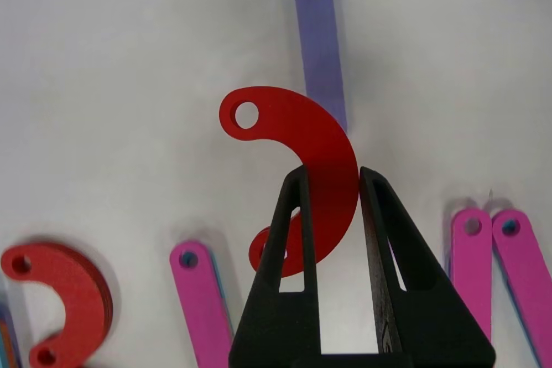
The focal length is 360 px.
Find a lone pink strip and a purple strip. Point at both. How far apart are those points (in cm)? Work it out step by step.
Lone pink strip: pixel (202, 312), depth ≈ 18.1 cm
Purple strip: pixel (321, 58), depth ≈ 17.3 cm
Difference across the image ≈ 14.0 cm
Depth difference = 18.1 − 17.3 = 0.8 cm
Straight-line distance = √(difference across the image² + depth difference²) = √(14.0² + 0.8²) = 14.0 cm
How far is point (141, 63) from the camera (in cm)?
17.7
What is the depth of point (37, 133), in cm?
18.0
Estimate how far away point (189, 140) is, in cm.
18.2
